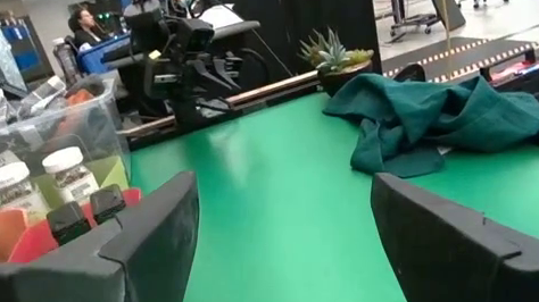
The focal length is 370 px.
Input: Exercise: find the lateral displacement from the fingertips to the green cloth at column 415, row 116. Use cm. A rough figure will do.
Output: Right: 18 cm.
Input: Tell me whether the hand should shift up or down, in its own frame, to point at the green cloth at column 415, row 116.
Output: Down.
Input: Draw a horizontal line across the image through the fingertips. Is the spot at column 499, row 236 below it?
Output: Yes.
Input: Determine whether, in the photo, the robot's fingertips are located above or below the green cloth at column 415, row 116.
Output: Below.
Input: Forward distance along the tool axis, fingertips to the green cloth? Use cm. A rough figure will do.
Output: 32 cm.
